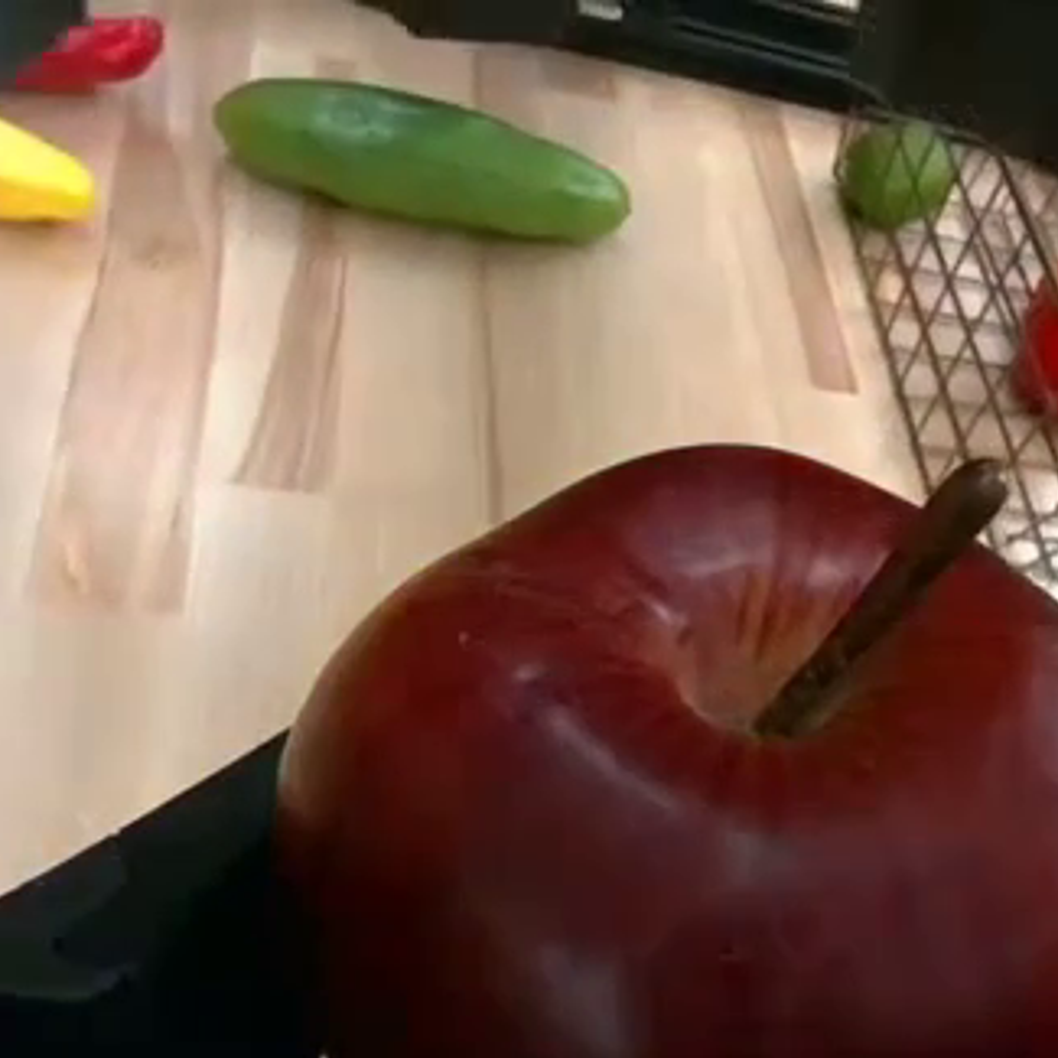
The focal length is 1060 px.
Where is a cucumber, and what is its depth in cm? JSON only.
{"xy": [418, 161], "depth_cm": 40.6}
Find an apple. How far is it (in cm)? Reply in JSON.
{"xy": [763, 851], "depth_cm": 5.7}
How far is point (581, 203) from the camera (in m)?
0.432
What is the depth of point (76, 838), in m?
0.278
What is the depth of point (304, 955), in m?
0.073
